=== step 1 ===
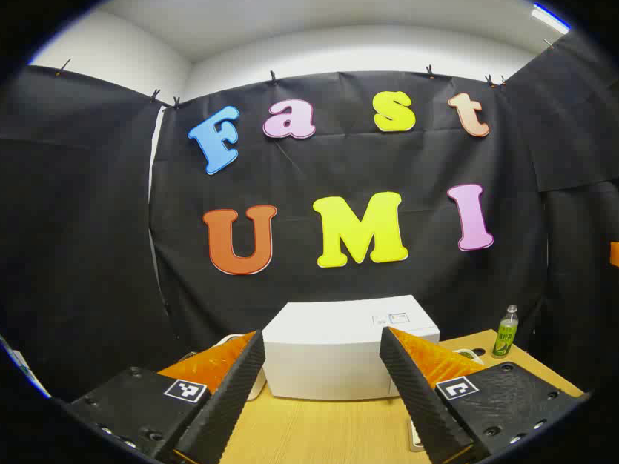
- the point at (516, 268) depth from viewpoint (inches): 27
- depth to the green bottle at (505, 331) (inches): 16
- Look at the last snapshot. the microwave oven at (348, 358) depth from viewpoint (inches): 16
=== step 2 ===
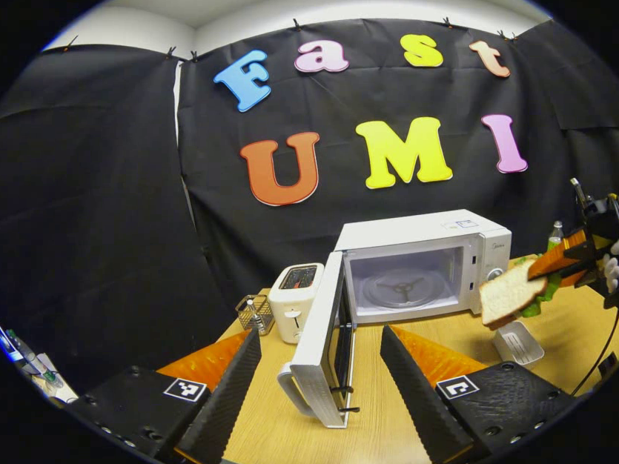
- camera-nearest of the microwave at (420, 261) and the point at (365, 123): microwave at (420, 261)
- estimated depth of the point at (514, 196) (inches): 27
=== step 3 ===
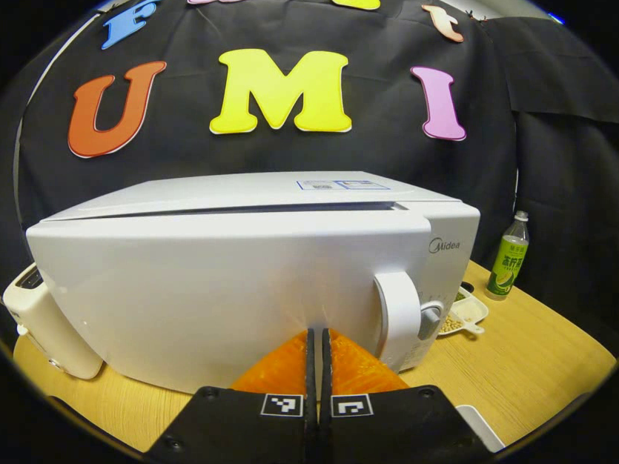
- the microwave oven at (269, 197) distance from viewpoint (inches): 6
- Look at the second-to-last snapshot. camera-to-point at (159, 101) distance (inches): 27
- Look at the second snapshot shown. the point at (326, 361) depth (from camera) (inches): 8
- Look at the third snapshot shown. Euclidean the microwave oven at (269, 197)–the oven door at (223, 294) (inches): 3
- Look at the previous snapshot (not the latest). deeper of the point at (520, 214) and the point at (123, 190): point at (520, 214)
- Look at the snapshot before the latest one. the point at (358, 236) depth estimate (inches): 22
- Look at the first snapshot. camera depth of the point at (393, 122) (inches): 33
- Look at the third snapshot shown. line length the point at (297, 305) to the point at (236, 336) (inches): 2
